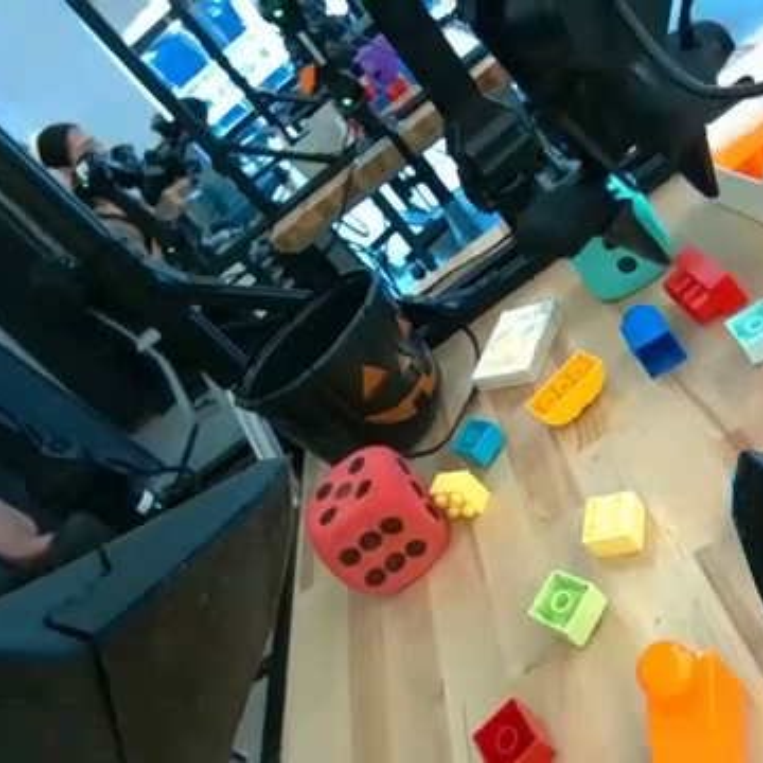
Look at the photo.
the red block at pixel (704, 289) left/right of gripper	right
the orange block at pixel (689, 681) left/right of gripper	right
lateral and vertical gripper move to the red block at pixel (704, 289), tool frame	right: 16.8 cm, down: 6.4 cm
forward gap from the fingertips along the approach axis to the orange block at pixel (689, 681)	13.5 cm
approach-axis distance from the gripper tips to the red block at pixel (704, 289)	40.9 cm
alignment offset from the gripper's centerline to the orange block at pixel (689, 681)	right: 8.7 cm, down: 17.1 cm
